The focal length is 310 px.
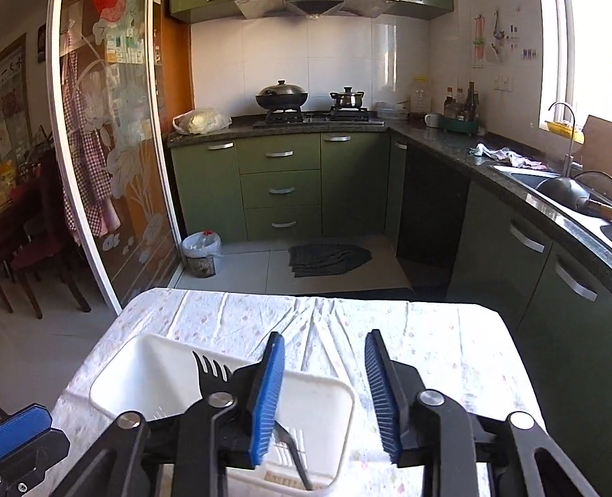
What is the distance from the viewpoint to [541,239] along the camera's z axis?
0.529 m

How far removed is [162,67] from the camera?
56.91 inches

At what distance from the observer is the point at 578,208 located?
0.557 metres

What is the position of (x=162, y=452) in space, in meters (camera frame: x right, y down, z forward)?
(-0.039, 0.052, 0.061)

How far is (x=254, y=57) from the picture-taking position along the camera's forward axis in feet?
5.976

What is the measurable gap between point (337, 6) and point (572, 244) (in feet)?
6.019

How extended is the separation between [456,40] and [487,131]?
2.244ft

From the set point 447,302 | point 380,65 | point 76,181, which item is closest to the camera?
point 76,181

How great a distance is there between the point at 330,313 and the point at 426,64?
2229 mm

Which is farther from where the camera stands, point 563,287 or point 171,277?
point 171,277

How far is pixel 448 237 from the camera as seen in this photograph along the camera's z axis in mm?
1035

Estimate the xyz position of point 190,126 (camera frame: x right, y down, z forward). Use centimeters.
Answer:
(-66.8, -71.1, 159.6)

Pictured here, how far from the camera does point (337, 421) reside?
0.125m

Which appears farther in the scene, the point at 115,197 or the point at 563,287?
the point at 115,197

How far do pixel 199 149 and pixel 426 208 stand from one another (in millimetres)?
1236

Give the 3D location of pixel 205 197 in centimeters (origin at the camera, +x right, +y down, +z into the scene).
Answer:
(-60.4, -31.2, 176.6)

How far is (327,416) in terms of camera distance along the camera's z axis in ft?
0.431

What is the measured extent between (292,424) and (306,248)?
72.06 inches

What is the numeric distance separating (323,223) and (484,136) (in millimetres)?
1104

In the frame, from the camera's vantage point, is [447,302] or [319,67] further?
[319,67]

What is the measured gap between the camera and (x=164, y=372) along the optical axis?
0.567 ft

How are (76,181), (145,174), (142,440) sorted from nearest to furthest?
(142,440) < (76,181) < (145,174)

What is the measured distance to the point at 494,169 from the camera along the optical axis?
31.17 inches
